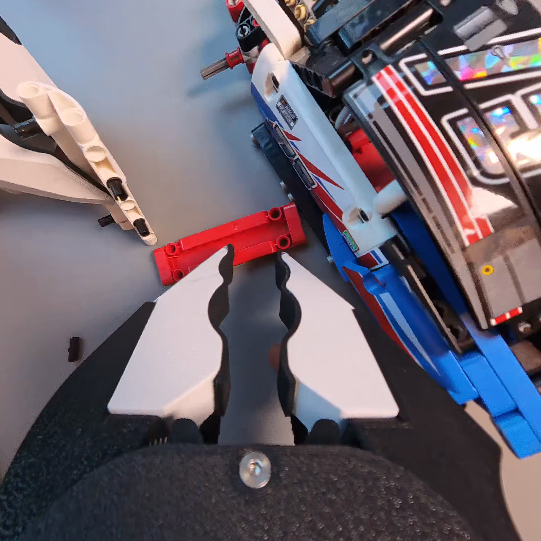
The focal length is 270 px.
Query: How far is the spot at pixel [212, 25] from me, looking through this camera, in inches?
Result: roughly 6.4 in
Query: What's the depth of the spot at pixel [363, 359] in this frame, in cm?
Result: roughly 7.6 cm
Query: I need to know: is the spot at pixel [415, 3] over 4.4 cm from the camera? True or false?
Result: true
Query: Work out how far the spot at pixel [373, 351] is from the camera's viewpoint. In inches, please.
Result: roughly 3.1 in
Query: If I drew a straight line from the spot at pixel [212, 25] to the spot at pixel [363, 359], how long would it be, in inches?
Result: roughly 7.8 in
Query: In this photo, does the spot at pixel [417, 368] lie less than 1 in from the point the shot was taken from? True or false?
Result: false
